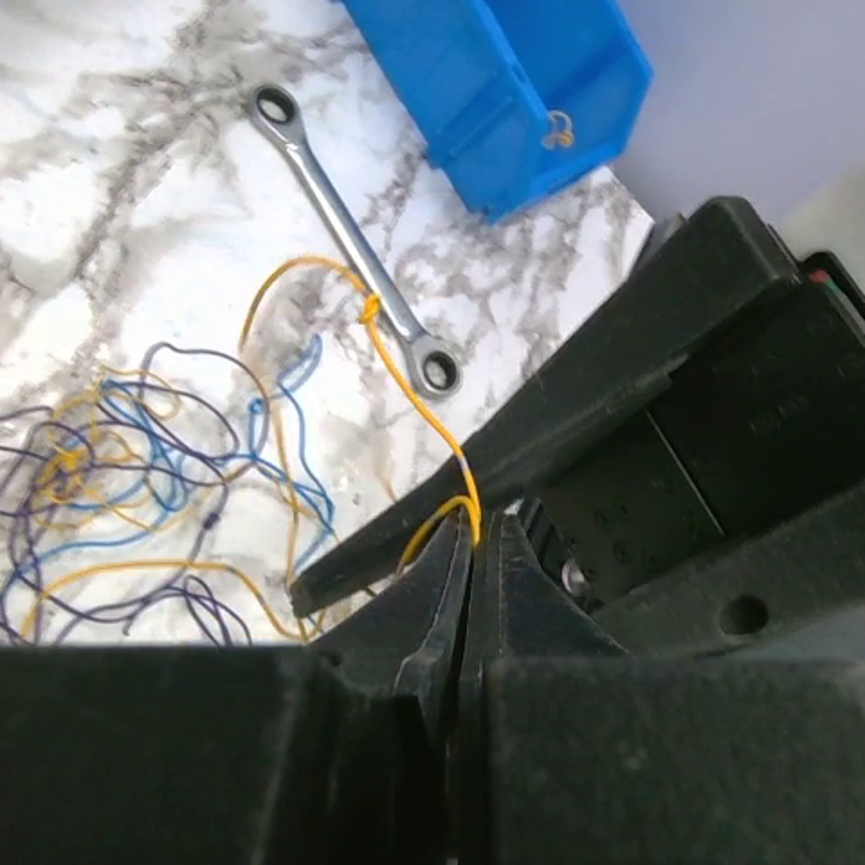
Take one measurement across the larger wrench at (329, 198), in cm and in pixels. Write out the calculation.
Real size ≈ 23.1 cm
Endpoints: (262, 87), (447, 394)
Size in the image = √((447 − 262)² + (394 − 87)²) = 358 px
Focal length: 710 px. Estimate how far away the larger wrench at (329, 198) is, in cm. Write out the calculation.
Distance = focal length × real size / size in the image = 710 × 23.1 / 358 = 45.8 cm
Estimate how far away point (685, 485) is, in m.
0.163
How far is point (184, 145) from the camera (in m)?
0.419
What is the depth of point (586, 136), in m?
0.589
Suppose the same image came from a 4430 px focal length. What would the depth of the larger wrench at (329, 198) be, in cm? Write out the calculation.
Distance = focal length × real size / size in the image = 4430 × 23.1 / 358 = 285.8 cm
